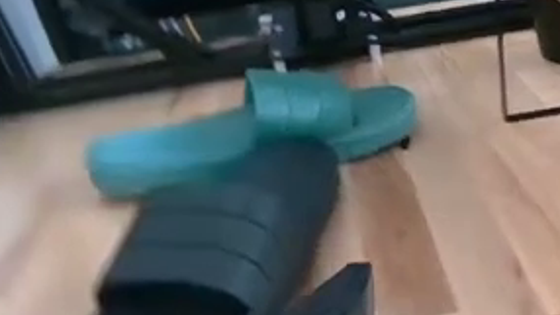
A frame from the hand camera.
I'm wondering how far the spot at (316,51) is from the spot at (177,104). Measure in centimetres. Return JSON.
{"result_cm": 16.1}

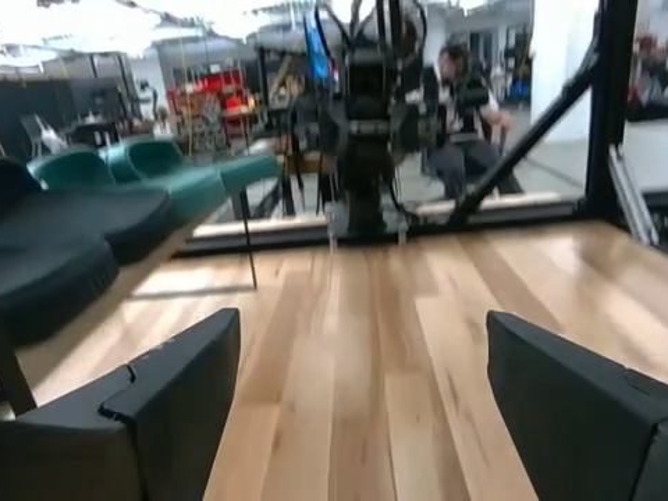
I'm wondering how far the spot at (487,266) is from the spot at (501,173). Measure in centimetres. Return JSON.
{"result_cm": 17.9}

